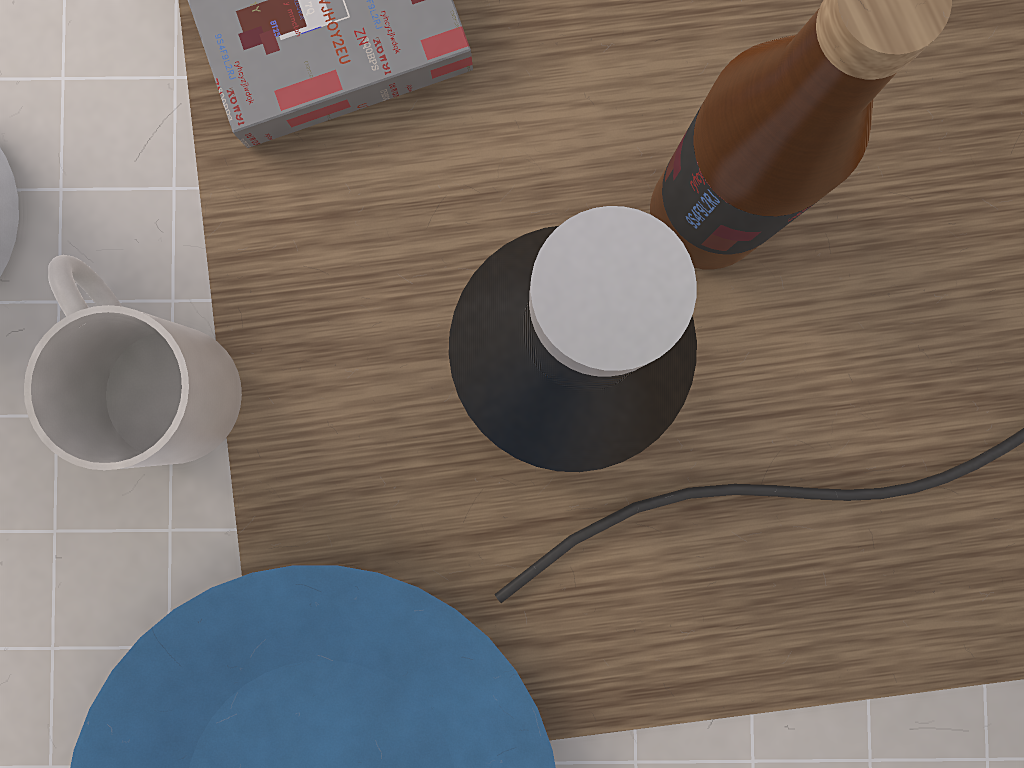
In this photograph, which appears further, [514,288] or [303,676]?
[303,676]

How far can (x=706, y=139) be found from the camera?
1.101 ft

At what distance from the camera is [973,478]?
46.3 centimetres

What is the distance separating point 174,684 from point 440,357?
20.5 centimetres

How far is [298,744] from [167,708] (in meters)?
0.07

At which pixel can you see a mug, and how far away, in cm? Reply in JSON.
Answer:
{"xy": [125, 381], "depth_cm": 46.3}

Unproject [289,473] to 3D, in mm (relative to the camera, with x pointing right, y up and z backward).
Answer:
(-112, -45, -464)

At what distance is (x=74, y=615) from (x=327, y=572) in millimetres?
137

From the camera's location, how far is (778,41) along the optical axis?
309 millimetres

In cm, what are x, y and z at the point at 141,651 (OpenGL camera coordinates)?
(-17.6, -12.7, -43.6)

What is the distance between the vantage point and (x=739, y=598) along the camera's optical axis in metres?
0.46

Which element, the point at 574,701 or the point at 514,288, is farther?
the point at 574,701

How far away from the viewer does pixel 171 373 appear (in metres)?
0.46

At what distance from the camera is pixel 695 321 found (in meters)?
0.47

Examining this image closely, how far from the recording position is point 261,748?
0.45 meters

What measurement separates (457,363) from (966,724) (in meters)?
0.35

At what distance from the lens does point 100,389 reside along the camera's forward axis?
1.496 feet
